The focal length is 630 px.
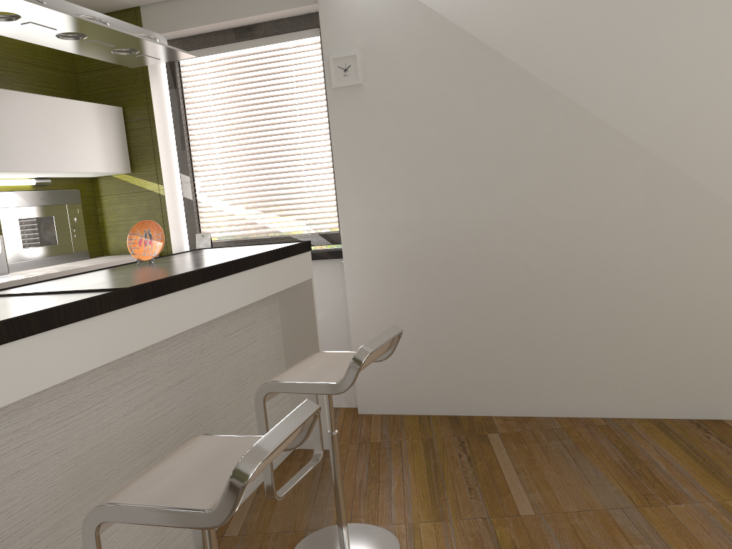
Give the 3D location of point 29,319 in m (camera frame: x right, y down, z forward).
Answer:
(-0.82, 0.11, 1.55)

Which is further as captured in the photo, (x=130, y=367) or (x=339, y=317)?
(x=339, y=317)

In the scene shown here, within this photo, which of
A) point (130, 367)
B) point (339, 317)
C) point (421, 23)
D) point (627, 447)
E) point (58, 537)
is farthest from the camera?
point (339, 317)

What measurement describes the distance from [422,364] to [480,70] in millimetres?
1694

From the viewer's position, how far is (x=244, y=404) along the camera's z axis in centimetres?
297

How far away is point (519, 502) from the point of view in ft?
8.79

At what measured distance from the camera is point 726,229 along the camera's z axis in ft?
10.5

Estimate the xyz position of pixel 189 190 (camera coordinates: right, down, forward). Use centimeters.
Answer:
(-121, -58, 434)

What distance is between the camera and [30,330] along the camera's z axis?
1.55 metres

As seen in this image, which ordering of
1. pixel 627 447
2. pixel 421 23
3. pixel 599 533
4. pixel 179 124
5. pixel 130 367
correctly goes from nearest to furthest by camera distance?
pixel 130 367
pixel 599 533
pixel 627 447
pixel 421 23
pixel 179 124

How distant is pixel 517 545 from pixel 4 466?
174 centimetres

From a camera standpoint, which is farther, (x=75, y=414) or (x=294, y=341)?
(x=294, y=341)

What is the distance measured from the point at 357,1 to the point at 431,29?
1.50ft

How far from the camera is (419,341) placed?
3.75 metres

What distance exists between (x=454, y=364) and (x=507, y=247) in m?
0.75

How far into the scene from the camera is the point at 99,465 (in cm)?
204

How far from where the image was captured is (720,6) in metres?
3.05

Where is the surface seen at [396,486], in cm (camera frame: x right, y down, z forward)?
(14, 98, 292)

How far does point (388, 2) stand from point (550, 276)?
1754 mm

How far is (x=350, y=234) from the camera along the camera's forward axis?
3772mm

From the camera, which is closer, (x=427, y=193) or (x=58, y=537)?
(x=58, y=537)

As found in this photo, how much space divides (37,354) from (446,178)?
2469 mm

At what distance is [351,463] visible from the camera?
3218 millimetres
